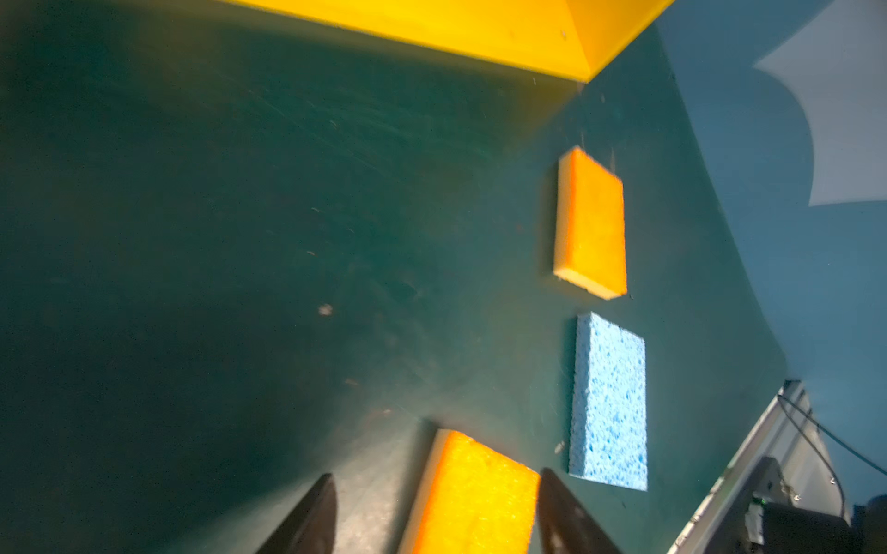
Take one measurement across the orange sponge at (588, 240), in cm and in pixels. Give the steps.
Actual size ~ 11.8 cm
Edge pixels: (585, 154), (591, 291)
Size in pixels = sqrt((591 - 585)**2 + (291 - 154)**2) = 137 px
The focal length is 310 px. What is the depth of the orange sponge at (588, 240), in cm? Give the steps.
Distance = focal length * actual size / size in pixels = 310 * 11.8 / 137 = 26.7 cm
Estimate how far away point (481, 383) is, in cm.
20.5
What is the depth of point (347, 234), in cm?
18.1
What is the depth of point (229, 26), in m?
0.172
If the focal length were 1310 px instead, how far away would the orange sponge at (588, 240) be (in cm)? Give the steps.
Distance = focal length * actual size / size in pixels = 1310 * 11.8 / 137 = 112.8 cm
